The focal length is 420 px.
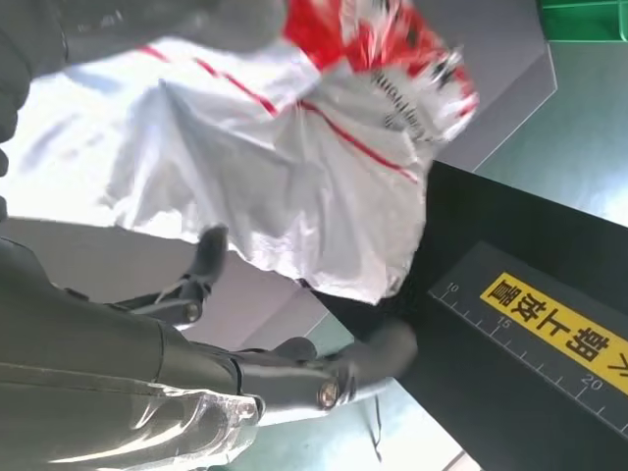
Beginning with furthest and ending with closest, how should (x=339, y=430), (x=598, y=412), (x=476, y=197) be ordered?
(x=339, y=430)
(x=476, y=197)
(x=598, y=412)

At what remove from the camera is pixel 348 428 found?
18.20 inches

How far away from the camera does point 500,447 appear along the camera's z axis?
0.18m

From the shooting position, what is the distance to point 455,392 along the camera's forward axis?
20.8 centimetres

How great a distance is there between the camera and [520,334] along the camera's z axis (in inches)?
8.34

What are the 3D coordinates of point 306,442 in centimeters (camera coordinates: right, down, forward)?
(-0.8, 21.7, 43.8)

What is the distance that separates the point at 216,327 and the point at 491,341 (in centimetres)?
18.8

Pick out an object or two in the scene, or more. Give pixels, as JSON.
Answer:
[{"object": "package", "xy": [276, 167]}]

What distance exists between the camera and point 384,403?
47.1 centimetres

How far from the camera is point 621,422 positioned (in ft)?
0.56

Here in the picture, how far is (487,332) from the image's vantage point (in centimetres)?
22.1

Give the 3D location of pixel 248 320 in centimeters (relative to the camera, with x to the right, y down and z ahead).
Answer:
(-5.0, 6.5, 32.2)

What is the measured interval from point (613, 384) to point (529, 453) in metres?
0.05

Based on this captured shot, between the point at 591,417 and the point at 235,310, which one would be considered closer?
the point at 591,417

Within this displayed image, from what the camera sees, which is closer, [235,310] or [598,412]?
[598,412]

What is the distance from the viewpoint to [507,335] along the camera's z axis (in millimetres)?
215

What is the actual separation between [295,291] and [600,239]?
0.655ft

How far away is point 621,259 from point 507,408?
0.317 feet
